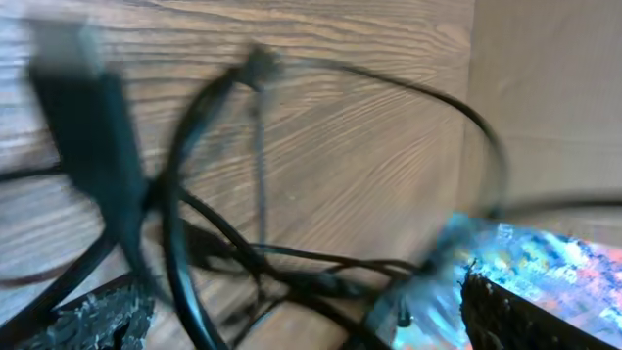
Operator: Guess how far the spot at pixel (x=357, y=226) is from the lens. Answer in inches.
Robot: 14.5
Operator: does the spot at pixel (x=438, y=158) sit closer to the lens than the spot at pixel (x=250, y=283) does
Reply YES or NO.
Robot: NO
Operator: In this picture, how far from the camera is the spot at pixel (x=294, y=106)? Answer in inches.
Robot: 9.8
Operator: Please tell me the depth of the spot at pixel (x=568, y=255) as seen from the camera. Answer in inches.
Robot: 28.0
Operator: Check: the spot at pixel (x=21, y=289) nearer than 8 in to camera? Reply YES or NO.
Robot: YES
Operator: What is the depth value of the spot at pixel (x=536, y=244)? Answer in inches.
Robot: 29.3
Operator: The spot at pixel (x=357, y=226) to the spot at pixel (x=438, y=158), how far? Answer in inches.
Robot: 12.3
